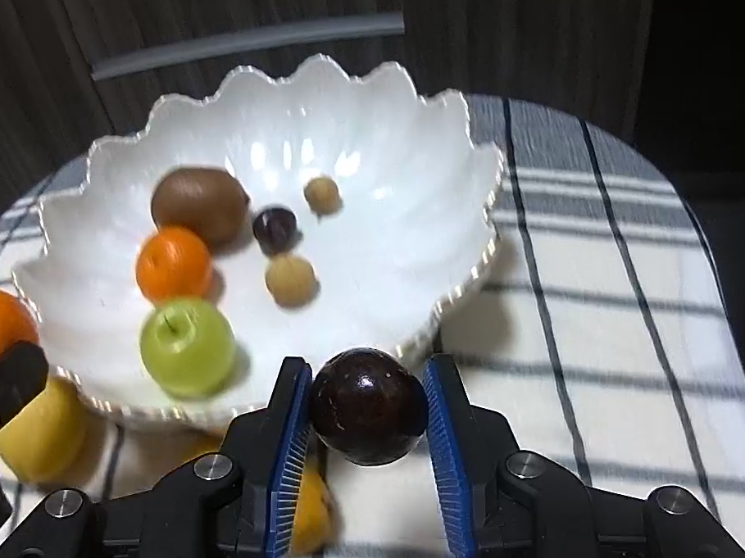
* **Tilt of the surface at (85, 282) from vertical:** 36 deg
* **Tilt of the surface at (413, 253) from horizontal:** 25 deg
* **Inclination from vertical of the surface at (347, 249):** 88 deg
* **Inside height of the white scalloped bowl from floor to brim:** 6.1 cm
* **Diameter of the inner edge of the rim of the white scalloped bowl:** 26.8 cm
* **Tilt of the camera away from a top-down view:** 42 deg
